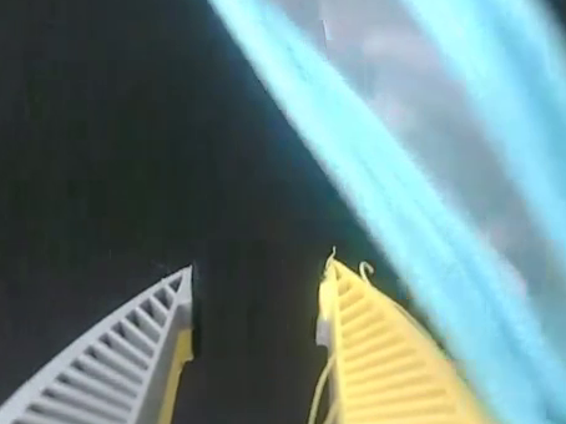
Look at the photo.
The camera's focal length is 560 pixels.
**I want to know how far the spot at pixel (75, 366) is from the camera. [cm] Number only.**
9.4

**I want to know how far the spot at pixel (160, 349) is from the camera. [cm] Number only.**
10.0

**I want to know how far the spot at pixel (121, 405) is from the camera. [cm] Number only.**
8.7

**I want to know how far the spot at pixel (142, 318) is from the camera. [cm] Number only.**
10.8

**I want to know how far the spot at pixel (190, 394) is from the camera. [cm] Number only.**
25.1

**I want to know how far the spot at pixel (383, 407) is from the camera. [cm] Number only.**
9.0

